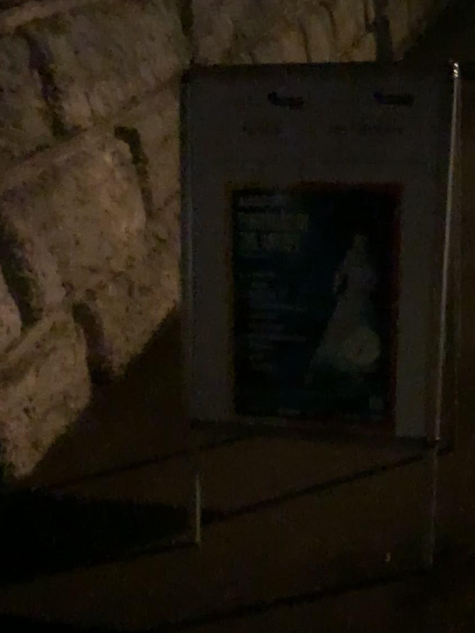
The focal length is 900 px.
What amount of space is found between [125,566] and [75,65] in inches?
68.4

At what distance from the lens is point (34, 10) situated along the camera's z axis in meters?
2.87

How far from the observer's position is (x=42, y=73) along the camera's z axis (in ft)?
9.57

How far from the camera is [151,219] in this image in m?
3.73

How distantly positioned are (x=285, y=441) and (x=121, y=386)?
0.84m

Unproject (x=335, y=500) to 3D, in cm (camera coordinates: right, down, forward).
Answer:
(27, 51, 246)

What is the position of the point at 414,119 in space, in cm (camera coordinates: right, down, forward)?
(39, -44, 199)

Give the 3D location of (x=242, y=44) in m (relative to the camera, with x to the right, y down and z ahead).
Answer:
(0.03, -1.48, 4.89)

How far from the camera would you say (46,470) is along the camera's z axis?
2.74 metres

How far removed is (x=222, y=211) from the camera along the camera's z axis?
2.16 metres

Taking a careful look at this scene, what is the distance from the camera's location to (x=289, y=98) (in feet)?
6.82

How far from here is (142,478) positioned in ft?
8.66

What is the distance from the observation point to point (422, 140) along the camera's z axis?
199 cm

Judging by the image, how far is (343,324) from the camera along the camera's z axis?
6.95 feet

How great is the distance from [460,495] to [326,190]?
0.95 metres
